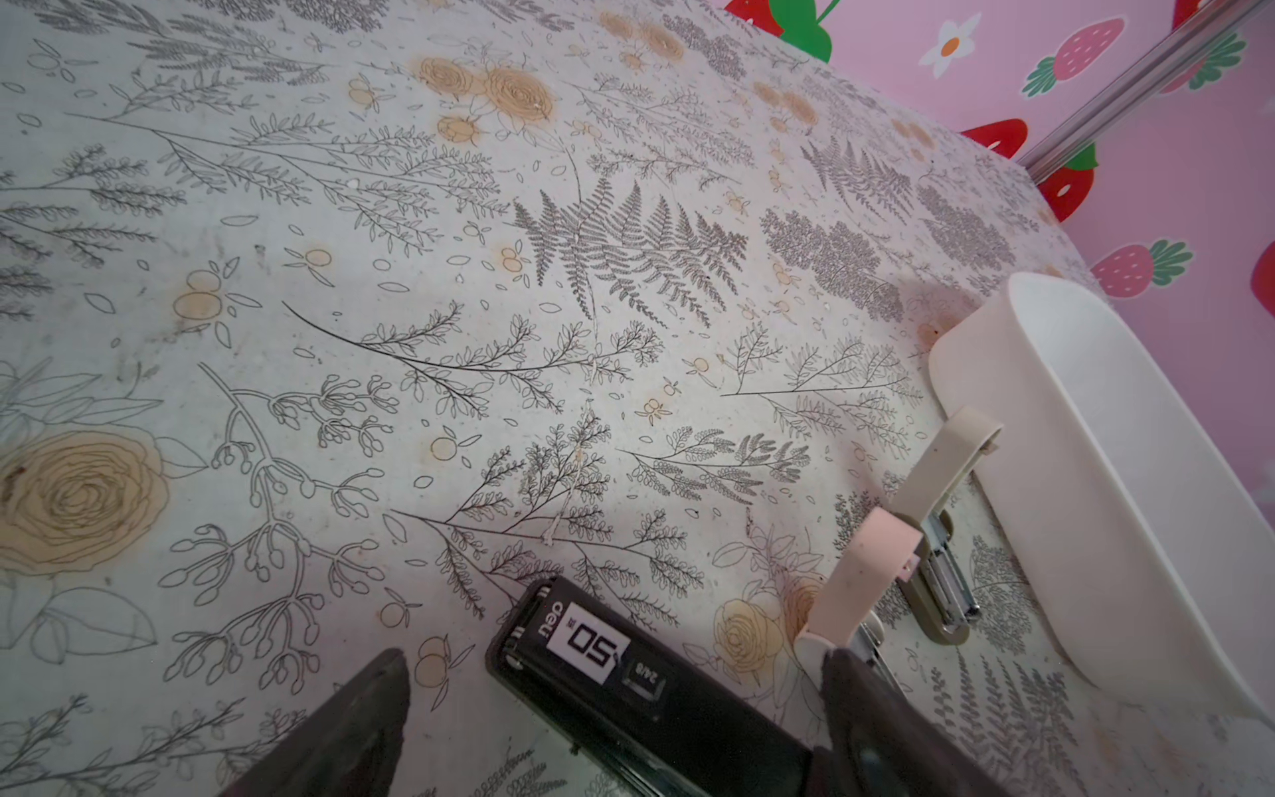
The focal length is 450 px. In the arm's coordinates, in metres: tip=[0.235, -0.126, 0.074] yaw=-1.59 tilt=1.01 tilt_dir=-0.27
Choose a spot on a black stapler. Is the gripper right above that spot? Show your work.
Black stapler: at (621, 676)
Spot straight below the gripper: (562, 676)
Error right in the image ~ 0.017 m
Error up in the image ~ 0.000 m
Image right, in the arm's axes = (cos(yaw), sin(yaw)) = (cos(-1.59), sin(-1.59)) = (-0.019, -1.000)
Image up, in the arm's axes = (-sin(yaw), cos(yaw)) = (1.000, -0.019)
Move = error right * image right + error up * image up = 0.017 * (-0.019, -1.000) + 0.000 * (1.000, -0.019) = (0.000, -0.017) m
Goal = tip + move = (0.235, -0.126) + (0.000, -0.017) = (0.235, -0.143) m
Distance to move = sqrt(0.000**2 + (-0.017)**2) = 0.017 m
Lined up (within 0.02 m)? 0.017 < 0.02, so yes
